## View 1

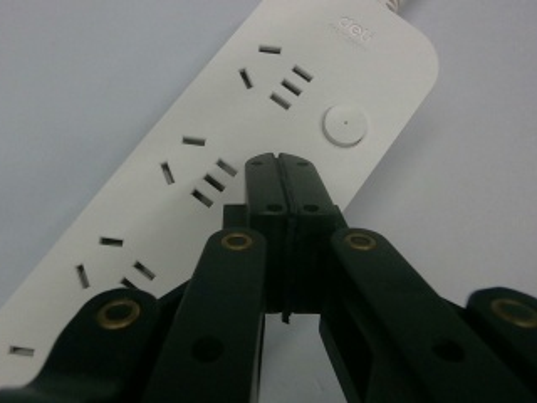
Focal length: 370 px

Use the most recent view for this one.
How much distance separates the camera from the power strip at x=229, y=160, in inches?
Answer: Approx. 4.7 inches
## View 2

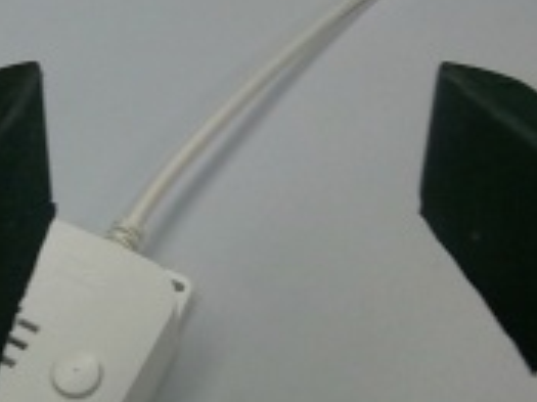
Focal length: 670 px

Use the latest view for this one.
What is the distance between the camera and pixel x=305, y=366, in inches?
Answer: Approx. 9.8 inches
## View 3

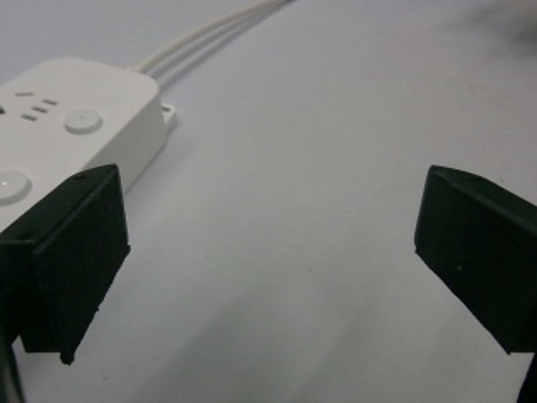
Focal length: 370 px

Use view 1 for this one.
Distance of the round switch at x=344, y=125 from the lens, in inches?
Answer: Approx. 4.8 inches
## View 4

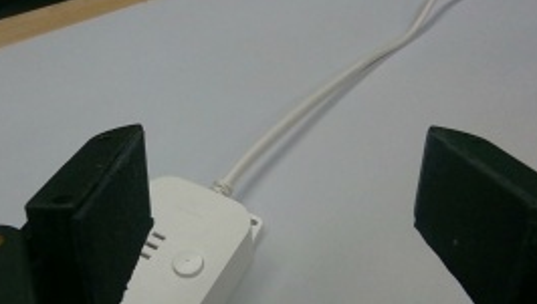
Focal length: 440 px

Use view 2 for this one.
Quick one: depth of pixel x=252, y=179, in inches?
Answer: Approx. 11.8 inches
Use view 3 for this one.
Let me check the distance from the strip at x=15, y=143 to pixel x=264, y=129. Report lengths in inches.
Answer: Approx. 4.9 inches
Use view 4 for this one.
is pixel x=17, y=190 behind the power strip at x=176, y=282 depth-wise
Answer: Yes
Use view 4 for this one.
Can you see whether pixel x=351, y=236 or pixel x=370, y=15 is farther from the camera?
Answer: Pixel x=370, y=15
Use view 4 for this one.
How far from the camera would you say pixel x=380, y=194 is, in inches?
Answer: Approx. 11.4 inches
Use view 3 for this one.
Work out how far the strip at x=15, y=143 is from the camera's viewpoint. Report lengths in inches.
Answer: Approx. 5.2 inches
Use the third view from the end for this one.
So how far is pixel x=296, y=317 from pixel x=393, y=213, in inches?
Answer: Approx. 2.7 inches
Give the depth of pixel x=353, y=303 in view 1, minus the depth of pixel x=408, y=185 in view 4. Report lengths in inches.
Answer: -9.0 inches
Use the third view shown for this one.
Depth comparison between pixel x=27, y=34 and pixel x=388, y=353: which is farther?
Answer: Pixel x=27, y=34
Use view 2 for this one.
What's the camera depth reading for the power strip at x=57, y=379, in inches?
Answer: Approx. 7.8 inches
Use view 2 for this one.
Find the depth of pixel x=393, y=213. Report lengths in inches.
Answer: Approx. 11.7 inches
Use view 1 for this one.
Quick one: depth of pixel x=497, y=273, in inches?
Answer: Approx. 5.9 inches
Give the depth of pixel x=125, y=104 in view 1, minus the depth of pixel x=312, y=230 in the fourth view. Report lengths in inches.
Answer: -4.5 inches
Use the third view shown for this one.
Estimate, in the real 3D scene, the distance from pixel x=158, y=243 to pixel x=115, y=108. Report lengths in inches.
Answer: Approx. 2.5 inches
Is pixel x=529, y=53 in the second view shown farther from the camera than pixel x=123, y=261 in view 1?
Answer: Yes
